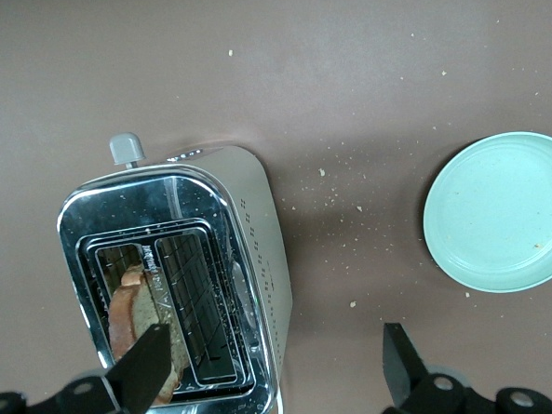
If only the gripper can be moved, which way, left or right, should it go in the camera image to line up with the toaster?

left

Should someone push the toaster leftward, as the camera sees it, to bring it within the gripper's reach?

no

